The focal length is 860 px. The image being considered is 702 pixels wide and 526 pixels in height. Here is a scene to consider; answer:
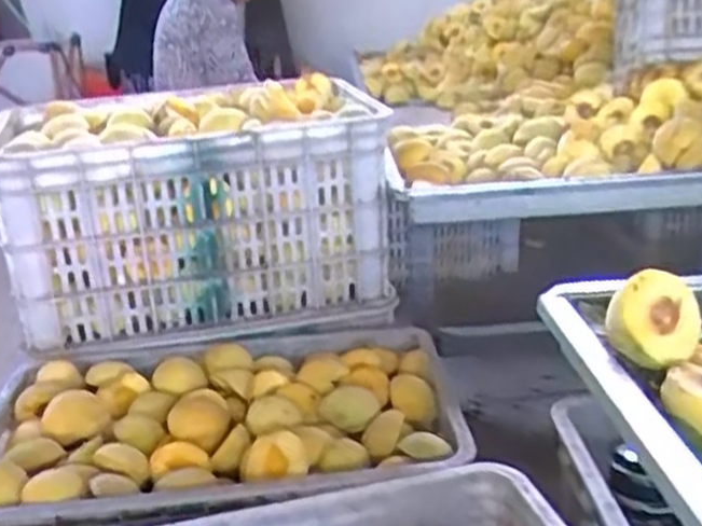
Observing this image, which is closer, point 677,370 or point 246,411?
point 677,370

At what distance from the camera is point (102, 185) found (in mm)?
1079

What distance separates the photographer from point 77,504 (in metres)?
0.803

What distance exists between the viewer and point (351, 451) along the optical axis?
869 mm

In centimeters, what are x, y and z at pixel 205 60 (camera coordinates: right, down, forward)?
(-39.0, -54.2, 229.6)

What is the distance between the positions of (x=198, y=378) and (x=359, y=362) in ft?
0.652

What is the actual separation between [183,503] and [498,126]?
0.997 metres

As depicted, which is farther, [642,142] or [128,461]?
[642,142]

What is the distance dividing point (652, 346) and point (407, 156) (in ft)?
2.534

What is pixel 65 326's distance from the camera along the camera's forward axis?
1125 millimetres

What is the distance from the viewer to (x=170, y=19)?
7.545 ft

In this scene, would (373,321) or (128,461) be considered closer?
(128,461)

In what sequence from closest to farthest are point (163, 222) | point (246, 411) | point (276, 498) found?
point (276, 498) < point (246, 411) < point (163, 222)

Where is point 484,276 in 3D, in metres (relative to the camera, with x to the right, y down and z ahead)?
(0.308, 0.031, 1.978)

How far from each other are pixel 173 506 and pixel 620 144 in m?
0.822

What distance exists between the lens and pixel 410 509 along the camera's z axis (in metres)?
0.792

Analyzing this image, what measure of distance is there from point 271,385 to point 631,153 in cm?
61.8

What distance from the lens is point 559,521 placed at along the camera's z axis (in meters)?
0.720

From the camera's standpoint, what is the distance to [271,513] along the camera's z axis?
75.6cm

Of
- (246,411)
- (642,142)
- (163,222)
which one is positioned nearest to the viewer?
(246,411)

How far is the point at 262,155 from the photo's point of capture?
3.693 feet

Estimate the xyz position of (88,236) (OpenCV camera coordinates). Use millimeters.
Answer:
(-335, -34, 1095)

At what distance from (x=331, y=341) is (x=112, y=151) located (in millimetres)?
371
